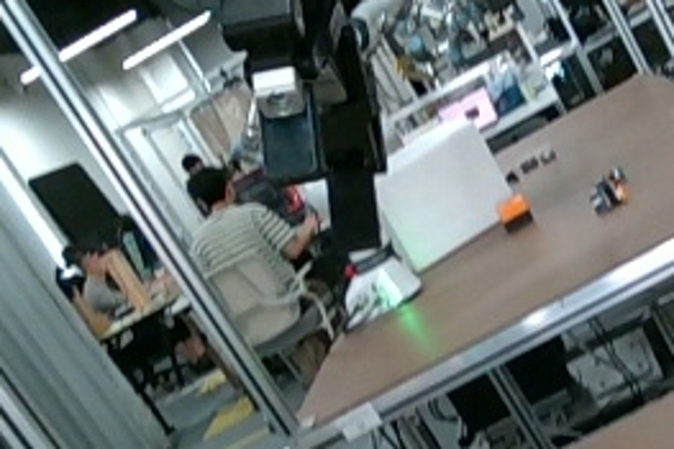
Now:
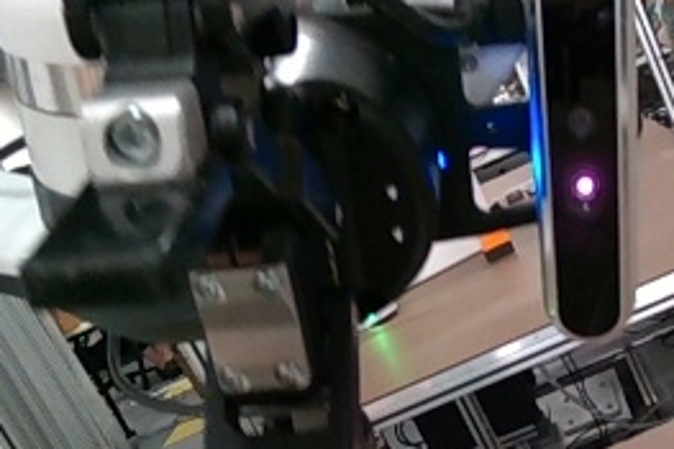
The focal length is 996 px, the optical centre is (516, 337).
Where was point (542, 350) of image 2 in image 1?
[568, 316]
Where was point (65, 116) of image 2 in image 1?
moved
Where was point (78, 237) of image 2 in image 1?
moved
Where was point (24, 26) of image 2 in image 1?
moved
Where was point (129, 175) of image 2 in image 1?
moved
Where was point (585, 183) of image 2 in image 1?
moved
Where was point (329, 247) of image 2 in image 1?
moved
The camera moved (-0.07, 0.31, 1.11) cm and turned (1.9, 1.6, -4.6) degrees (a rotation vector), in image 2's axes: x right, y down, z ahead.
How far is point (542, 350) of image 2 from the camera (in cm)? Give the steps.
In image 1: (568, 316)
Lens distortion: small
Corrected for the turn = (568, 316) rotated by (-1.9, -1.6, 4.6) degrees = (540, 352)
Parallax in x = 540 - 542 = -2 px, too small to triangulate
Estimated depth ≈ 182.1 cm
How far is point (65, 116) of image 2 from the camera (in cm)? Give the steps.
In image 1: it moved, so can't triangulate
Estimated depth ≈ 23.0 cm
